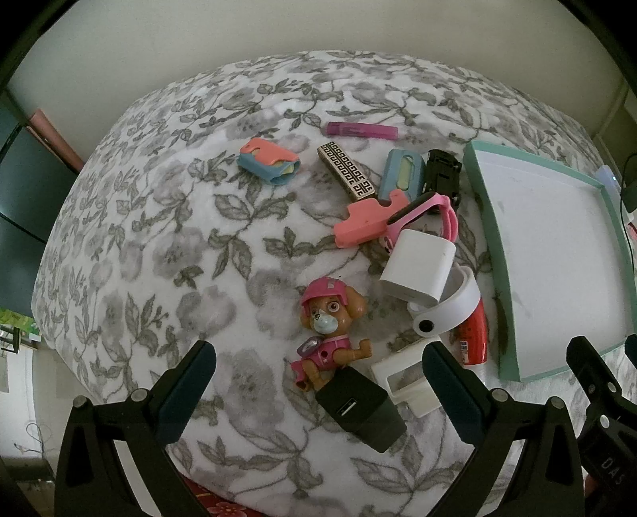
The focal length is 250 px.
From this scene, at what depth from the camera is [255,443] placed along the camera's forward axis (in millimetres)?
159

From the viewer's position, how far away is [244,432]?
0.163 meters

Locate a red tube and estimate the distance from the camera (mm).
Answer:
[474,338], 144 mm

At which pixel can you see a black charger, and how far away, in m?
[362, 410], 0.114 m

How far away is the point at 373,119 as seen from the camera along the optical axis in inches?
9.74

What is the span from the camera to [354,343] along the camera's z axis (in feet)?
0.579

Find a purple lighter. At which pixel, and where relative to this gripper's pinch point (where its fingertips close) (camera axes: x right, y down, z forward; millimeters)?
(360, 129), offset (48, -194, 105)

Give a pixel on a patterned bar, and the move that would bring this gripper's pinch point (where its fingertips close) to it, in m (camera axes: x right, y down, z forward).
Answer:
(346, 169), offset (0.027, -0.130, 0.080)

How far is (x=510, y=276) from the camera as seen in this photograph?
0.169 meters

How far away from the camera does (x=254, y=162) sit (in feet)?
0.741

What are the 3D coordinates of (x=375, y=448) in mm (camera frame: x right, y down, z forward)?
(35, 107, 119)

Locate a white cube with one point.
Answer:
(418, 267)

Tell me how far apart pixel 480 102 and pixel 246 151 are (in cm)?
35.8

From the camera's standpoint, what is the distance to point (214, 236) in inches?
8.86

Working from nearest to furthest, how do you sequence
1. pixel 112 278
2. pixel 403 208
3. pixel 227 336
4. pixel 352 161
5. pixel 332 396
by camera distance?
pixel 332 396
pixel 403 208
pixel 227 336
pixel 352 161
pixel 112 278

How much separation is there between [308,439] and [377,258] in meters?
0.155

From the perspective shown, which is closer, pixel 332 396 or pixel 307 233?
pixel 332 396

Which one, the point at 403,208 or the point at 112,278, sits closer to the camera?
the point at 403,208

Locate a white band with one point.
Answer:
[454, 314]

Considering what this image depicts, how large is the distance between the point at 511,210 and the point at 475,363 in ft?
0.528

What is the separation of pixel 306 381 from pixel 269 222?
14.2 centimetres

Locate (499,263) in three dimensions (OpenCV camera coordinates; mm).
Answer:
(147, -8, 159)

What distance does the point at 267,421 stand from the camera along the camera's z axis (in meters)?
0.164
